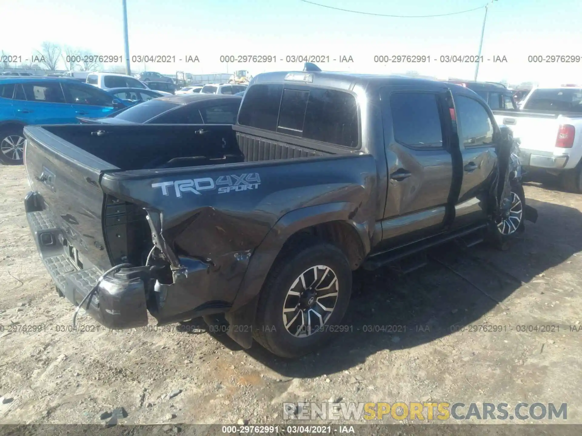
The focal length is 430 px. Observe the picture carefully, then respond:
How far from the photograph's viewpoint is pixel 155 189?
7.40 ft

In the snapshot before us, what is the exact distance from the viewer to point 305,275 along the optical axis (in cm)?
309

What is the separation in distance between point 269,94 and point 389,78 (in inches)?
47.6

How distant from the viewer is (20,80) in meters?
9.10

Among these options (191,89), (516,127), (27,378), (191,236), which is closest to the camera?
(191,236)

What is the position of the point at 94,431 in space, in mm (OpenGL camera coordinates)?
(-1139, -1241, -2502)

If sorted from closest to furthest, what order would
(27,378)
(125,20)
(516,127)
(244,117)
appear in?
(27,378) < (244,117) < (516,127) < (125,20)

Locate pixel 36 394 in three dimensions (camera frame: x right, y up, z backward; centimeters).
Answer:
(-162, -113, -276)

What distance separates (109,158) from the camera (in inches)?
154

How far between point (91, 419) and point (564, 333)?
372 cm

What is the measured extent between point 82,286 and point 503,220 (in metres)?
4.61

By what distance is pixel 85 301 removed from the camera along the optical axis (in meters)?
2.48

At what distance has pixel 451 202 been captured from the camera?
4258mm

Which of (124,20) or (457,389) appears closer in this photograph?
(457,389)

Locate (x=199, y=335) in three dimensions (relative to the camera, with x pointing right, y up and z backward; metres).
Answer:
(-0.73, -0.95, -3.46)

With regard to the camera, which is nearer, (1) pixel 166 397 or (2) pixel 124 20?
(1) pixel 166 397

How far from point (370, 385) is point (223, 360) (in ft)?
3.52

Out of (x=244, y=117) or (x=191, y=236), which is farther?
(x=244, y=117)

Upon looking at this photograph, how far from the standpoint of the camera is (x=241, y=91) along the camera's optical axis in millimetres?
19703

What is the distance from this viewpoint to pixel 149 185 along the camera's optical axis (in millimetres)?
2242

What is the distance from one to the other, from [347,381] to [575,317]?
7.91ft

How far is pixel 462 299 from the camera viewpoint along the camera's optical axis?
4211 mm

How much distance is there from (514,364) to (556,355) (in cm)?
42
